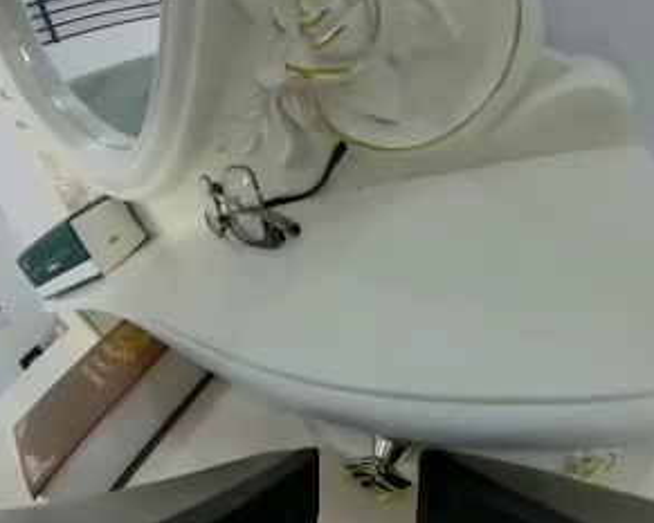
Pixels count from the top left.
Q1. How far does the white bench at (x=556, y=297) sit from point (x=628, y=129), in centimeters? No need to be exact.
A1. around 11 centimeters

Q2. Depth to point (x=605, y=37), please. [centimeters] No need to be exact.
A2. around 11 centimeters

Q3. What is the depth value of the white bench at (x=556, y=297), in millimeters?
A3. around 69 millimeters

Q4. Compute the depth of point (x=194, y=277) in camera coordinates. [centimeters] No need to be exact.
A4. around 20 centimeters

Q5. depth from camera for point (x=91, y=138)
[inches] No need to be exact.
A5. around 15 inches

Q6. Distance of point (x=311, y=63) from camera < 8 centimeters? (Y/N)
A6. N

